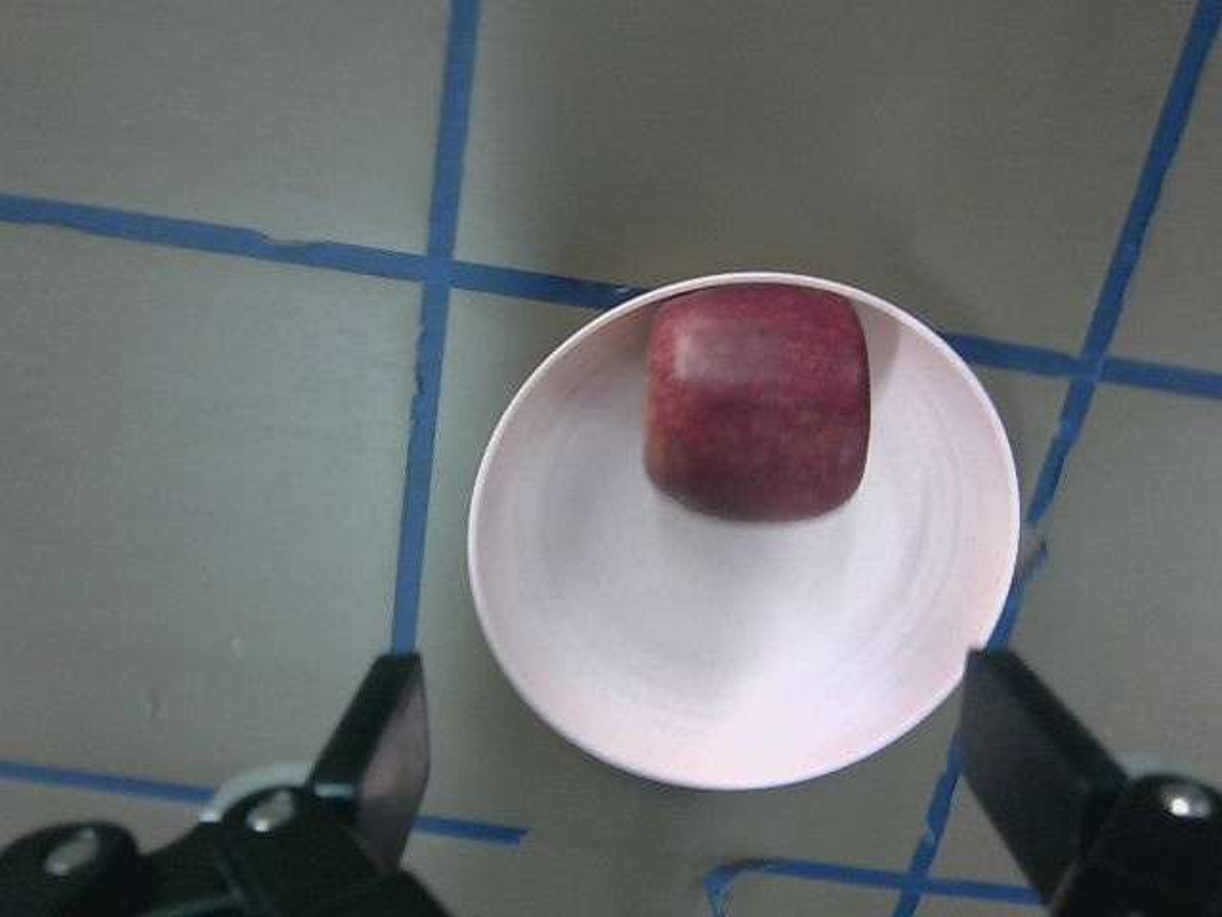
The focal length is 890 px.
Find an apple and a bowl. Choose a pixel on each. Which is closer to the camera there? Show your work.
Apple: at (757, 386), depth: about 25.3 cm
Bowl: at (711, 654), depth: about 36.4 cm
Compare the depths: 25.3 < 36.4
Closer to the camera: apple
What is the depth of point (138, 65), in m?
0.296
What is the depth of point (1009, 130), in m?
0.302
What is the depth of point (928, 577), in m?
0.345
